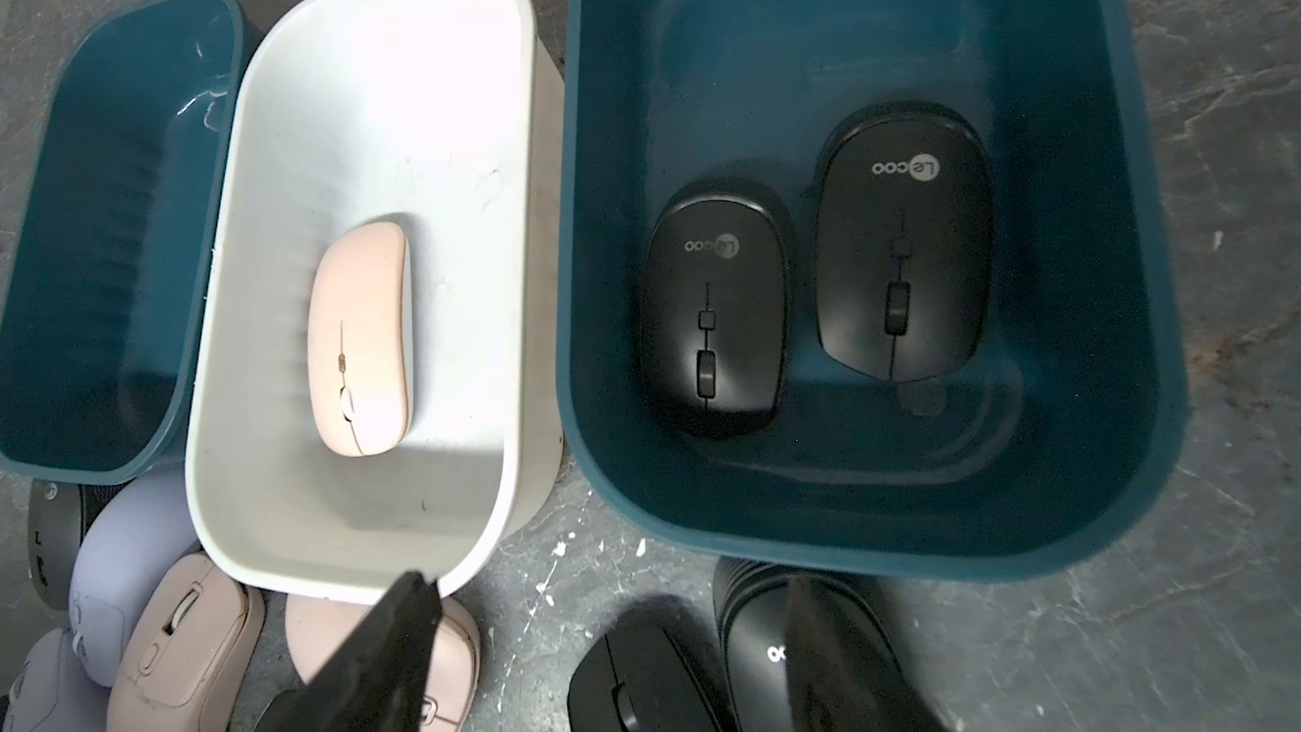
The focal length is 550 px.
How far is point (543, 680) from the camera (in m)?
0.234
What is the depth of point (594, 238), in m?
0.205
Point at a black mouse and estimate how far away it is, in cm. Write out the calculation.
Location: (901, 258)
Edges: (894, 381), (912, 103)
Span in pixels = √((912 − 894)² + (381 − 103)²) = 279 px
True span ≈ 9.3 cm
Depth = focal length × true span ÷ span in pixels = 550 × 9.3 ÷ 279 = 18.3 cm
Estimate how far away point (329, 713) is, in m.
0.064
